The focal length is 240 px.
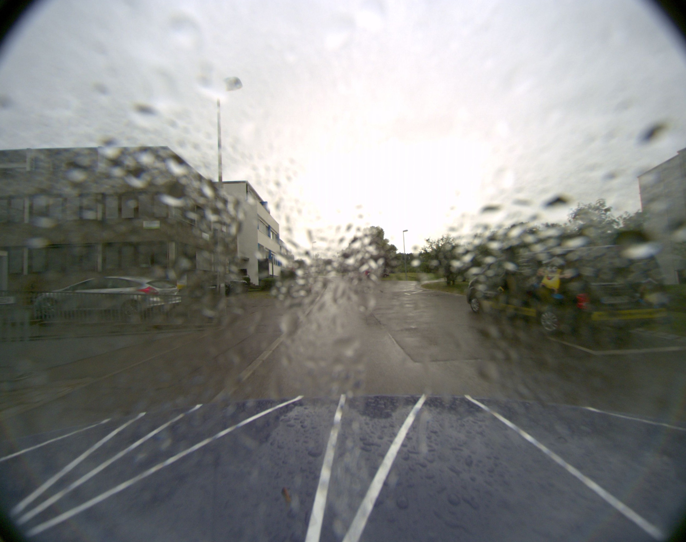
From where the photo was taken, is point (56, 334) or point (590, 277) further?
point (56, 334)

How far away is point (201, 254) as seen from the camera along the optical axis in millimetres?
18823

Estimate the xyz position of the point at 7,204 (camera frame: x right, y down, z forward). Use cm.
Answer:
(-2251, -458, 1609)

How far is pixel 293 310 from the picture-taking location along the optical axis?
35.5ft

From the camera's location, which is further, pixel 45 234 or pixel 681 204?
pixel 681 204

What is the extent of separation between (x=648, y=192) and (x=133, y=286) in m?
33.3

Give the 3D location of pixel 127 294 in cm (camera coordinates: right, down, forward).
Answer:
(-742, 72, 826)

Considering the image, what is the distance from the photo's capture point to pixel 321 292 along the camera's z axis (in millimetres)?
18755

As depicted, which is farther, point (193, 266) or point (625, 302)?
point (193, 266)

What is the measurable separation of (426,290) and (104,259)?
21.1m

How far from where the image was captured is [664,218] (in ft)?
57.1

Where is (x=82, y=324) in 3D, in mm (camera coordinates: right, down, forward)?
(-8507, 1639, 7831)

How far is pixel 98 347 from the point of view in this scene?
6760mm

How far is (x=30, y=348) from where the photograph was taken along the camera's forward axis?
22.0ft

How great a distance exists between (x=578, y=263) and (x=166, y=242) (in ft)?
62.9

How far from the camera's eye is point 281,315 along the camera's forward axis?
9.57m

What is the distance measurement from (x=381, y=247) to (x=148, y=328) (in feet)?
127

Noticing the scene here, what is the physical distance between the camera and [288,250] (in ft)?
197

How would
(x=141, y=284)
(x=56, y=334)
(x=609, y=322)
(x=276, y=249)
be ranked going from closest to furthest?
(x=609, y=322)
(x=56, y=334)
(x=141, y=284)
(x=276, y=249)

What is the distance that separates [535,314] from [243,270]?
81.7 ft

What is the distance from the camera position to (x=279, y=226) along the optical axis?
36.3m

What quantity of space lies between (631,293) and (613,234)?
3.97m

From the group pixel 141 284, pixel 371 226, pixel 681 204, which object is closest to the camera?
pixel 141 284
